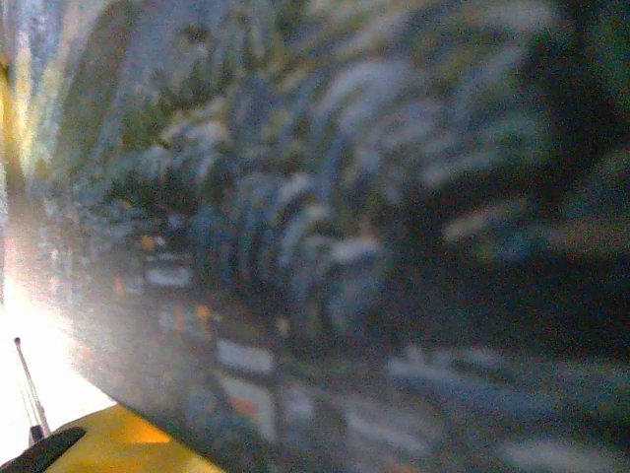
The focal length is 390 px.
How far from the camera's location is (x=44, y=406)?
463 mm

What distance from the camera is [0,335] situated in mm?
655

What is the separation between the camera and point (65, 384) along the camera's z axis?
384mm
